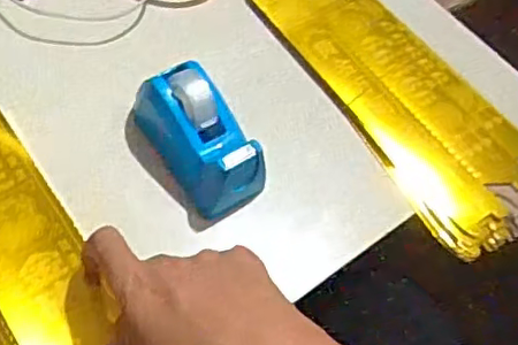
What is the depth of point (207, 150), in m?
0.47
